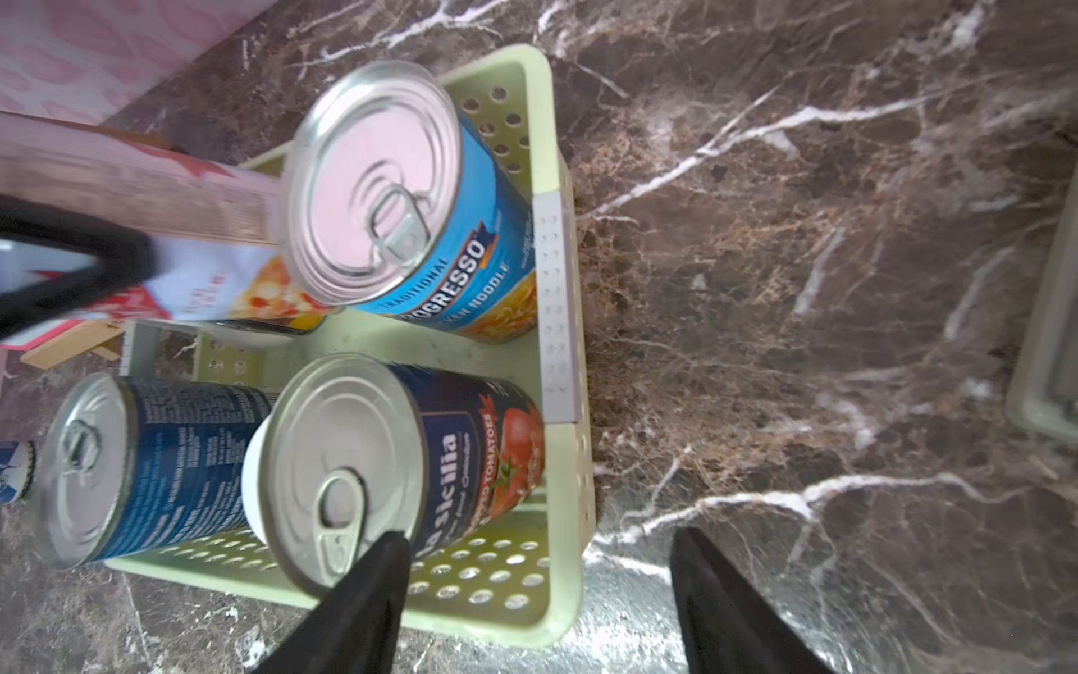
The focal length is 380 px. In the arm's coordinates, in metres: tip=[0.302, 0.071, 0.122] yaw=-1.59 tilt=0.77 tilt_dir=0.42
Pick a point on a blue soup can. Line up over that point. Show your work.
Blue soup can: at (442, 233)
Where the gripper would land: (570, 527)
Offset right in the image ~ -0.033 m
Offset up in the image ~ 0.086 m
Image right, in the arm's axes = (cos(yaw), sin(yaw)) = (cos(-1.59), sin(-1.59)) = (-0.019, -1.000)
Image up, in the arm's axes = (-sin(yaw), cos(yaw)) = (1.000, -0.019)
Move = offset right * image right + offset up * image up = -0.033 * (-0.019, -1.000) + 0.086 * (1.000, -0.019) = (0.087, 0.031) m
New position = tip + move = (0.302, 0.071) + (0.087, 0.031) = (0.389, 0.102) m
Distance to move = sqrt(0.087**2 + 0.031**2) = 0.092 m
Lined up before the move (within 0.02 m)? 0.092 >= 0.02, so no
